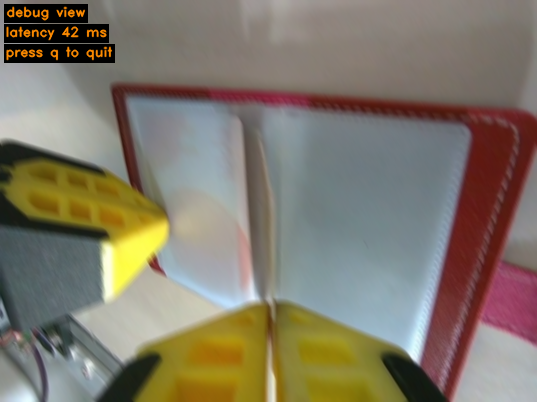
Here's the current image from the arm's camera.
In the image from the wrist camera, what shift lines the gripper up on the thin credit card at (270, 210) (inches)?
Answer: 0.0 inches to the left, 0.5 inches up
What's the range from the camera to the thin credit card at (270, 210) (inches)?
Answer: 4.9 inches
